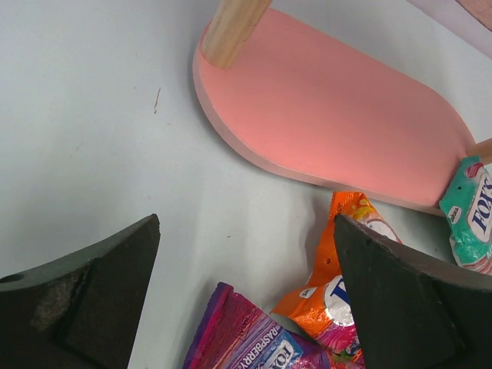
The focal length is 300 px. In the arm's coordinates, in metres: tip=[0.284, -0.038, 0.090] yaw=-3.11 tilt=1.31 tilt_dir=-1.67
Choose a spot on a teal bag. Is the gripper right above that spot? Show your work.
Teal bag: pixel (465, 204)
Spot straight below the gripper: (197, 250)
Gap right in the picture ≈ 0.274 m
Gap up in the picture ≈ 0.062 m
Picture right, in the arm's axes = (cos(yaw), sin(yaw)) = (cos(-3.11), sin(-3.11)) = (-1.000, -0.032)
Picture up, in the arm's axes = (-sin(yaw), cos(yaw)) = (0.032, -1.000)
Move = gap right × picture right + gap up × picture up = 0.274 × (-1.000, -0.032) + 0.062 × (0.032, -1.000) = (-0.272, -0.071) m
New position = tip + move = (0.284, -0.038) + (-0.272, -0.071) = (0.012, -0.109) m
Distance to move = √((-0.272)² + (-0.071)²) = 0.281 m
Lined up (within 0.02 m)? 0.281 ≥ 0.02, so no
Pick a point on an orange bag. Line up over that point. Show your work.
Orange bag: pixel (318, 307)
Spot straight below the gripper: (197, 250)
Gap right in the picture ≈ 0.080 m
Gap up in the picture ≈ -0.038 m
Picture right, in the arm's axes = (cos(yaw), sin(yaw)) = (cos(-3.11), sin(-3.11)) = (-1.000, -0.032)
Picture up, in the arm's axes = (-sin(yaw), cos(yaw)) = (0.032, -1.000)
Move = gap right × picture right + gap up × picture up = 0.080 × (-1.000, -0.032) + (-0.038) × (0.032, -1.000) = (-0.081, 0.035) m
New position = tip + move = (0.284, -0.038) + (-0.081, 0.035) = (0.203, -0.003) m
Distance to move = √((-0.081)² + 0.035²) = 0.088 m
Lined up already (within 0.02 m)? 0.088 ≥ 0.02, so no
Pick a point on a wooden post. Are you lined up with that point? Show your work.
Wooden post: pixel (236, 18)
Spot straight below the gripper: (197, 250)
Gap right in the picture ≈ -0.005 m (measured parallel to the ground, though from here the point appears right of the landing spot)
Gap up in the picture ≈ 0.143 m
Picture right, in the arm's axes = (cos(yaw), sin(yaw)) = (cos(-3.11), sin(-3.11)) = (-1.000, -0.032)
Picture up, in the arm's axes = (-sin(yaw), cos(yaw)) = (0.032, -1.000)
Move = gap right × picture right + gap up × picture up = -0.005 × (-1.000, -0.032) + 0.143 × (0.032, -1.000) = (0.010, -0.143) m
New position = tip + move = (0.284, -0.038) + (0.010, -0.143) = (0.294, -0.181) m
Distance to move = √(0.010² + (-0.143)²) = 0.143 m
Lined up (within 0.02 m)? 0.143 ≥ 0.02, so no
